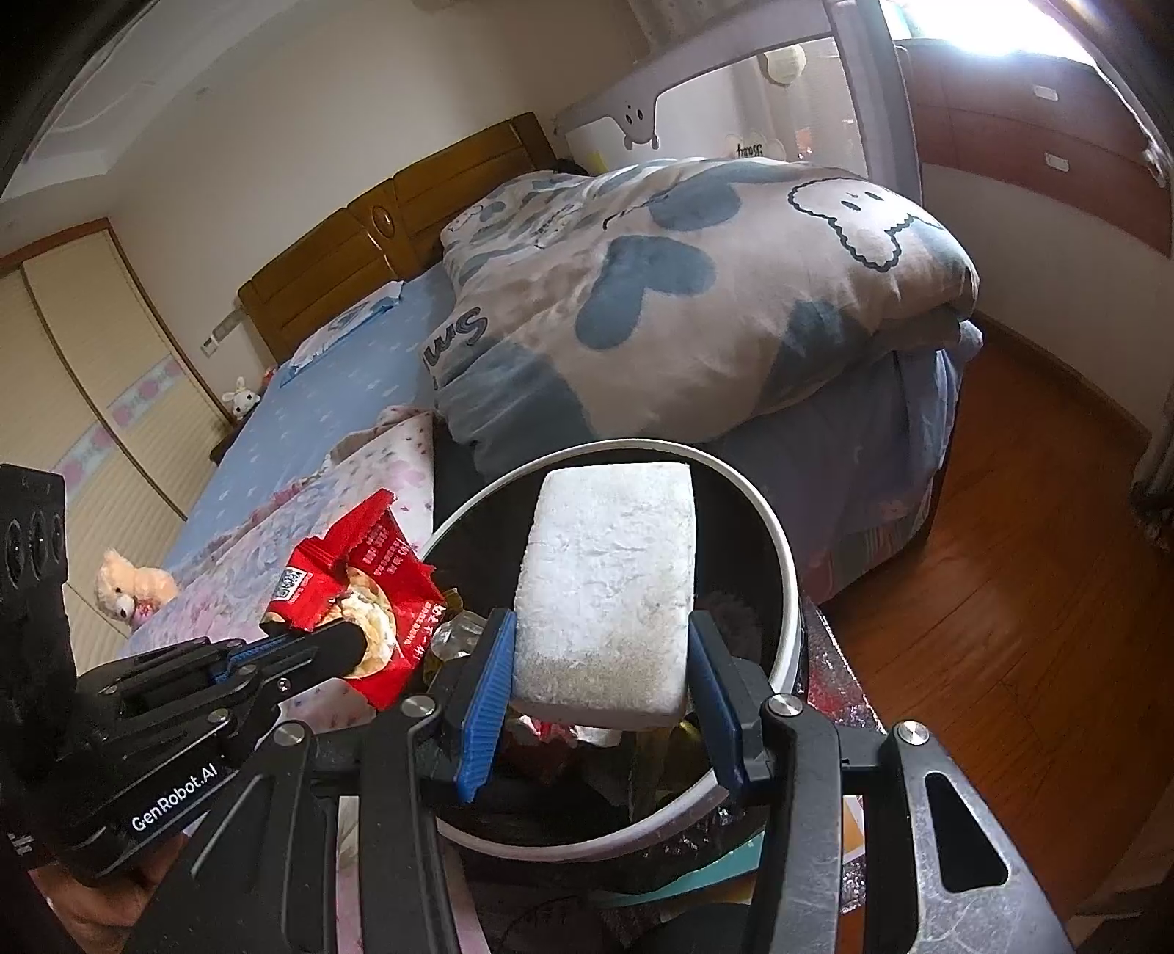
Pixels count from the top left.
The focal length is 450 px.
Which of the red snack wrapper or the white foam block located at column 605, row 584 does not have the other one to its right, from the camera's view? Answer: the white foam block
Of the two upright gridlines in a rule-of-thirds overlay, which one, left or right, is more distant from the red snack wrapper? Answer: right
